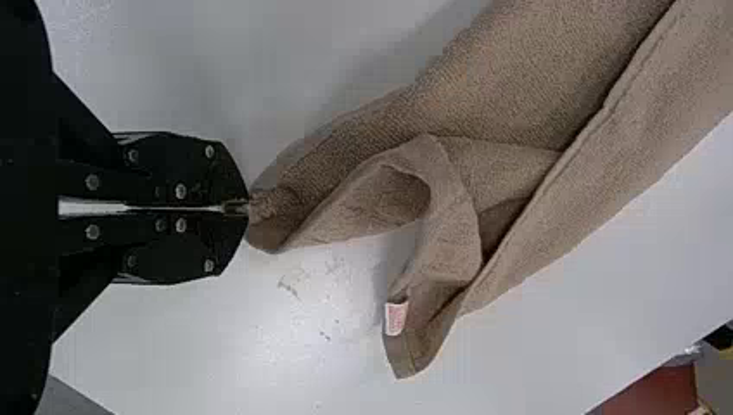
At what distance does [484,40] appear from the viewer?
19.7 centimetres

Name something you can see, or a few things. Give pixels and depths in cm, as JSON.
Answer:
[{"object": "tabletop", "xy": [341, 300], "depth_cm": 24.7}]

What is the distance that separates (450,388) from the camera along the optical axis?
30.9 centimetres

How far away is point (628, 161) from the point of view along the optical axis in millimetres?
232

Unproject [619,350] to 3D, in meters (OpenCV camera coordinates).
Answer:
(0.235, 0.137, 0.353)

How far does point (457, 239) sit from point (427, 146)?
0.178 ft

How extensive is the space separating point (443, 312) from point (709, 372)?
2.457 m

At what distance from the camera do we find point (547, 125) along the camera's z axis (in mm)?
229

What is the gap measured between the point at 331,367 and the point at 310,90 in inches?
7.44

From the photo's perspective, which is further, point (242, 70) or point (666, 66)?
point (666, 66)

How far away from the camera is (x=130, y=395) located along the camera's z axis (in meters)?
0.234

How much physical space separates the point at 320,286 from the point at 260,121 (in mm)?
107

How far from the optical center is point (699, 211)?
31.0 centimetres

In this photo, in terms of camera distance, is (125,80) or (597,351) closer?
(125,80)

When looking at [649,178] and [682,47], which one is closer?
[682,47]

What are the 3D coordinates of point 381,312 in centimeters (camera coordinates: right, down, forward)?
(0.6, 7.4, 26.0)

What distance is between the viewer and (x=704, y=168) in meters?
0.293

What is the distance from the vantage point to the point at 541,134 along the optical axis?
231 mm
